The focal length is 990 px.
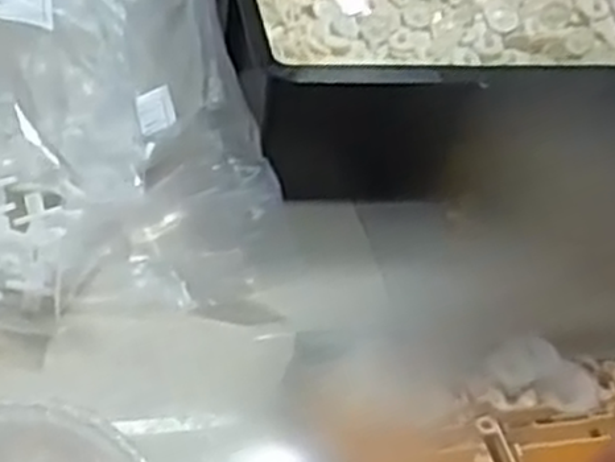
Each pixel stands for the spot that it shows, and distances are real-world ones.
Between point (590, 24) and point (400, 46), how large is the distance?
0.519 ft

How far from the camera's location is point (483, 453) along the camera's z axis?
0.457m

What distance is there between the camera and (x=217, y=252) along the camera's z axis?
0.548 meters

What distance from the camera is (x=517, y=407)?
0.469 meters

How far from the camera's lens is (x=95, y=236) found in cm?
54.5

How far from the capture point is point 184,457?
18.50 inches

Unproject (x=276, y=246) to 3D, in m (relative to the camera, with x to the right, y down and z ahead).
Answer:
(-0.017, 0.008, 0.544)

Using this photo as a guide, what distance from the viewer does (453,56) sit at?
2.438 ft

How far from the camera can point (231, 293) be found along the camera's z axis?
545mm

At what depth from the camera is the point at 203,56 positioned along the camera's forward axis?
617 millimetres

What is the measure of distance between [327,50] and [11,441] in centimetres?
38.8

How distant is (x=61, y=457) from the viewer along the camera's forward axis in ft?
1.321

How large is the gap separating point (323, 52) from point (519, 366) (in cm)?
29.4

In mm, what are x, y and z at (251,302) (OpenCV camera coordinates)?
(-31, 40, 549)

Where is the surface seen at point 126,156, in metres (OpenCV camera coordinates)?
(-0.110, -0.045, 0.591)
